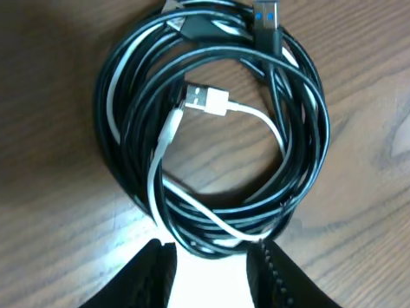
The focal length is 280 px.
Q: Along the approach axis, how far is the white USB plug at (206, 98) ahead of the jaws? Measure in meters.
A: 0.091 meters
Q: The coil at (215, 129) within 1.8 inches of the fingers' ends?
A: no
